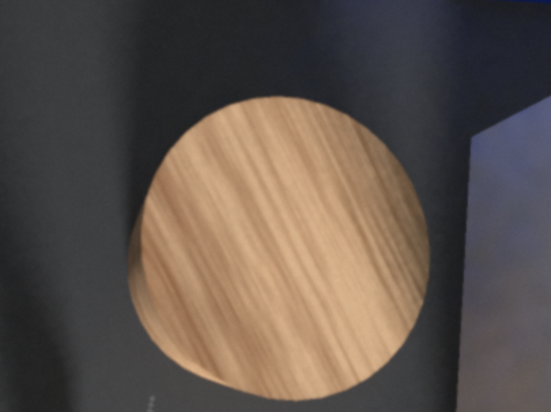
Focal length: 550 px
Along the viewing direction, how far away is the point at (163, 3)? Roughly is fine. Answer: 11 centimetres
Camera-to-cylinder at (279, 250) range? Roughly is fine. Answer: 8 centimetres
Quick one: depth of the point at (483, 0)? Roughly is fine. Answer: 14 centimetres
